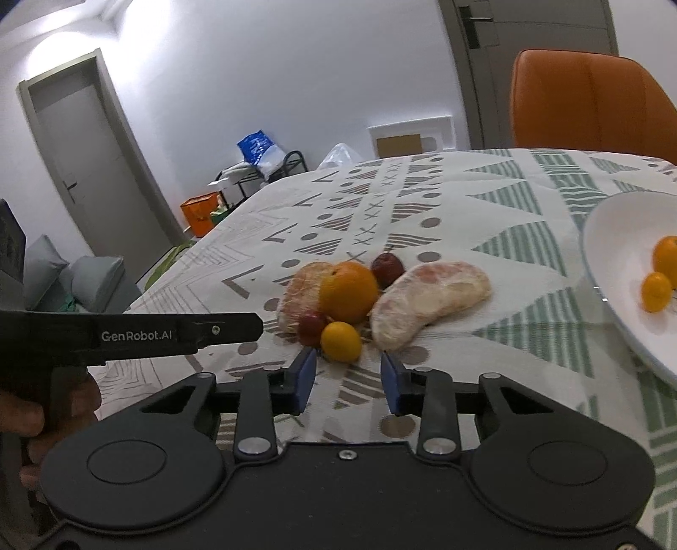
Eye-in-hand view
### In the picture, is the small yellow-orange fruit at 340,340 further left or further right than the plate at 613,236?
left

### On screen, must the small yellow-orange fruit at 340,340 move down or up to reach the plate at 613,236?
up

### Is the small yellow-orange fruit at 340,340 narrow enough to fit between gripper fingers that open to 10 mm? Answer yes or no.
No.

